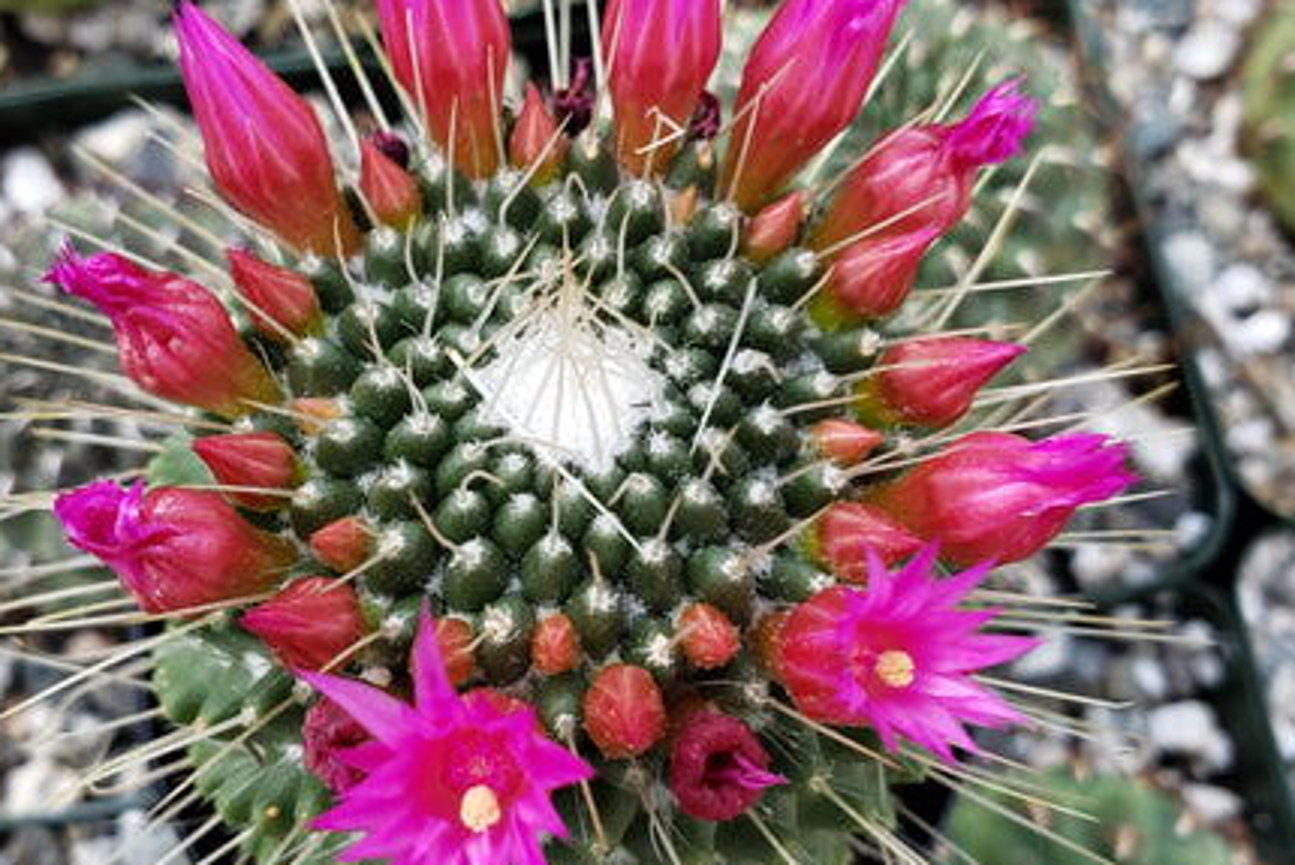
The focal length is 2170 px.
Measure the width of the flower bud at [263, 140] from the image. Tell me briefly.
Just about 0.3 inches.
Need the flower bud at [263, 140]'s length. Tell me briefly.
Best guess, 0.9 inches.
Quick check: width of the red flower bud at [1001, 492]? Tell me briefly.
0.4 inches or so.
